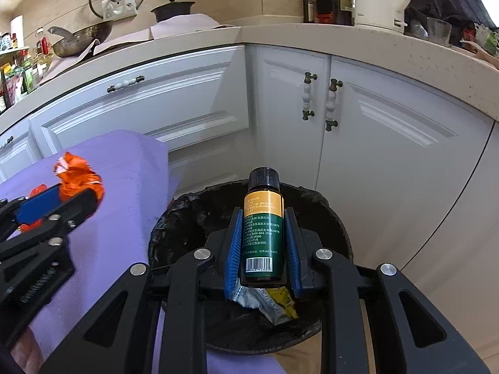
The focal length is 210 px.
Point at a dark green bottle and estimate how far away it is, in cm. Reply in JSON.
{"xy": [262, 236], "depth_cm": 9.8}
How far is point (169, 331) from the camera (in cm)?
4.0
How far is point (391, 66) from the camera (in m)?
0.25
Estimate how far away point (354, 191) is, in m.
0.46
